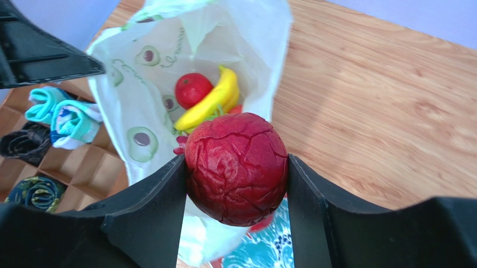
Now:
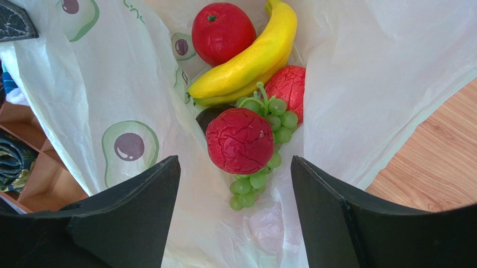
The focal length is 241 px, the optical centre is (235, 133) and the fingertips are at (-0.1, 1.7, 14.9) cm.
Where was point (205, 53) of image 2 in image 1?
[183, 102]
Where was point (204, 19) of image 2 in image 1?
[181, 82]
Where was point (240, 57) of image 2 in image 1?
[204, 100]
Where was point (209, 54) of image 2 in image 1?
[185, 101]
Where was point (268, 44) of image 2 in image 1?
[220, 90]
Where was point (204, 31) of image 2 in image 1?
[181, 88]
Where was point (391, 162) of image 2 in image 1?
[318, 157]
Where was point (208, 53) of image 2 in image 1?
[185, 101]
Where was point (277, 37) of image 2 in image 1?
[225, 86]
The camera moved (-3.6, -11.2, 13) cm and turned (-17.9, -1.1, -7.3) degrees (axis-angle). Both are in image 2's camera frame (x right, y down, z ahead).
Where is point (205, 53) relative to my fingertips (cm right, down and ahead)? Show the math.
Same point in image 1: (183, 102)
Lens distortion: small
With the camera's turn undone = (183, 102) rotated by (17.9, 1.1, 7.3) degrees = (193, 13)
Parallax in y = 13 − 53 = -40 px
Pixels from centre = 13 − 133 = -120 px
Depth = (focal length × move down − pixels from centre × move ahead) / parallax = (241 × (-11.2) − (-120) × 13) / (-40) = (-2699.2 − (-1560)) / (-40) = -1139.2 / (-40) = 28.5 cm
Right of the camera = (x − centre x) × depth / focal length = (205 − 235) × 28.5 / 241 = -3.5 cm
Down from the camera = (y − centre y) × depth / focal length = (53 − 133) × 28.5 / 241 = -9.5 cm
Offset = (right, down, depth) − fingertips = (-3.5, -9.5, 28.5) − (-0.1, 1.7, 14.9) = (-3.4, -11.2, 13.6) cm
Is that point where the fingertips would close? no
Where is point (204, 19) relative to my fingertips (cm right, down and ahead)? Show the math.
Same point in image 1: (181, 82)
Lens distortion: small
With the camera's turn undone = (181, 82) rotated by (17.9, 1.1, 7.3) degrees = (192, -12)
Parallax in y = -12 − 19 = -31 px
Pixels from centre = -12 − 133 = -145 px
Depth = (focal length × move down − pixels from centre × move ahead) / parallax = (241 × (-11.2) − (-145) × 13) / (-31) = (-2699.2 − (-1885)) / (-31) = -814.2 / (-31) = 26.3 cm
Right of the camera ≈ -3.5 cm
Down from the camera ≈ -12.6 cm
Offset = (right, down, depth) − fingertips = (-3.5, -12.6, 26.3) − (-0.1, 1.7, 14.9) = (-3.4, -14.3, 11.4) cm
Is that point where the fingertips would close? no
